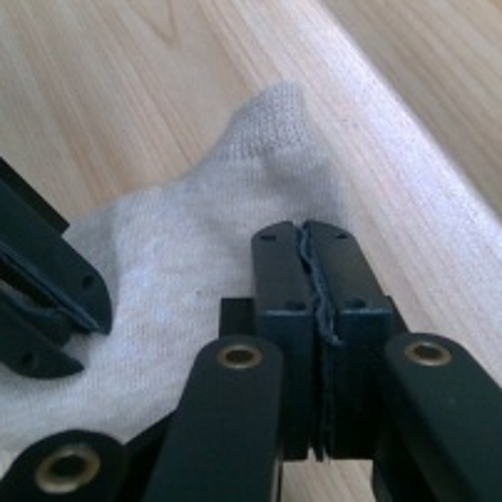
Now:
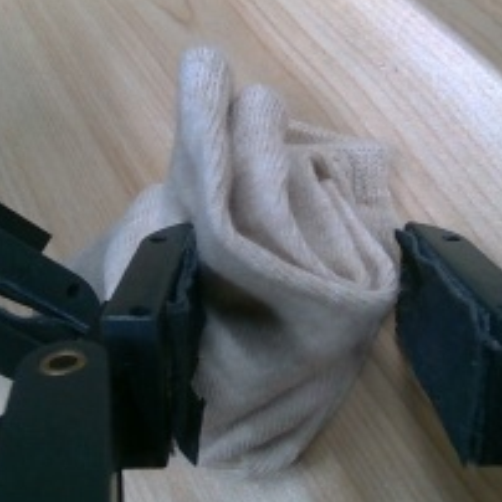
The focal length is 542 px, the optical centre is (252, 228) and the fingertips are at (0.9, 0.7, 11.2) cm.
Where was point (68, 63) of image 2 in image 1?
[40, 50]
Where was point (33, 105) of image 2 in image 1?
out of view
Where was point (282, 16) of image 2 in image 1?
[260, 55]
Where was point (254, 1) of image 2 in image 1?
[237, 36]
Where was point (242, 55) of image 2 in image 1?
[218, 83]
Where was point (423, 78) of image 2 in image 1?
[377, 138]
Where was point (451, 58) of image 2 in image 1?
[402, 126]
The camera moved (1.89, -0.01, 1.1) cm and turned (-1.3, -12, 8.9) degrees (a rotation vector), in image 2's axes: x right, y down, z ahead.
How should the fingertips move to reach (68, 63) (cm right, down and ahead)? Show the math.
Match in image 1: (40, 50)
Lens distortion: small
Corrected for the turn = (40, 50) rotated by (1.3, 12, -8.9) degrees = (137, 72)
Shift in x = 137 - 68 = 69 px
Pixels from centre = 137 - 252 = -115 px
Depth = (focal length * move right - pixels from centre * move ahead) / shift = (542 * 1.89 - (-115) * 1.1) / 69 = (1024.38 - (-126.5)) / 69 = 1150.88 / 69 = 16.7 cm
Right of the camera = (x - centre x) * depth / focal length = (68 - 252) * 16.7 / 542 = -5.7 cm
Down from the camera = (y - centre y) * depth / focal length = (63 - 228) * 16.7 / 542 = -5.1 cm
Offset = (right, down, depth) - fingertips = (-5.7, -5.1, 16.7) - (0.9, 0.7, 11.2) = (-6.6, -5.8, 5.5) cm
Is that point where the fingertips would close? no
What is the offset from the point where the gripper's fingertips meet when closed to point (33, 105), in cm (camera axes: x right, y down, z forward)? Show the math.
Match in image 1: out of view, so can't triangulate
Depth: about 16.9 cm
Right of the camera = (x - centre x) * depth / focal length = (33 - 252) * 16.9 / 542 = -6.8 cm
Down from the camera = (y - centre y) * depth / focal length = (105 - 228) * 16.9 / 542 = -3.8 cm
Offset = (right, down, depth) - fingertips = (-6.8, -3.8, 16.9) - (0.9, 0.7, 11.2) = (-7.7, -4.5, 5.7) cm
Is that point where the fingertips would close? no
